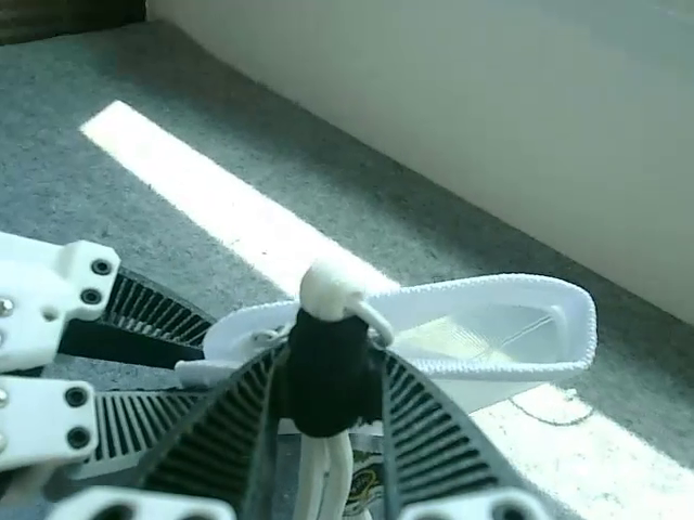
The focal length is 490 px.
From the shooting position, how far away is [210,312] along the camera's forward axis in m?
0.38

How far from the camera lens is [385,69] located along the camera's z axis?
0.55m

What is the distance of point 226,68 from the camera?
2.223 ft

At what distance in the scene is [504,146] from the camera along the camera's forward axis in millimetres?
509

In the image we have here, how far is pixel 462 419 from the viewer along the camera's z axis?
94mm

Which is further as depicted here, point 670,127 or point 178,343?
point 670,127

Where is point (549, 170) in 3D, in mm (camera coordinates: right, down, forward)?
(191, -91, 494)

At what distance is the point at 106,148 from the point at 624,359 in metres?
0.53

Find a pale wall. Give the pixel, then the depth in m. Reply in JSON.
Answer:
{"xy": [488, 108], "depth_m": 0.500}

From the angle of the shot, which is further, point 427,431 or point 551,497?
point 551,497

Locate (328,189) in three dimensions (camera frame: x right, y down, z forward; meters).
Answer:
(-0.034, -0.078, 0.526)

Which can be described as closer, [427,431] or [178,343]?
[427,431]

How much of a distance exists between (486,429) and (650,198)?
271 mm

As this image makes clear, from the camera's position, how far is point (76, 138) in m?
0.50

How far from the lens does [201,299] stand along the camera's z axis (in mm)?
383

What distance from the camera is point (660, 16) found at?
38.0cm

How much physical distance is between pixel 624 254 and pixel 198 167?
0.44 m

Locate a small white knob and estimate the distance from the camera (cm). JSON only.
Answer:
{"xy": [326, 290], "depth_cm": 11.6}

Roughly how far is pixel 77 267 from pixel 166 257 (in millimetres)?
269
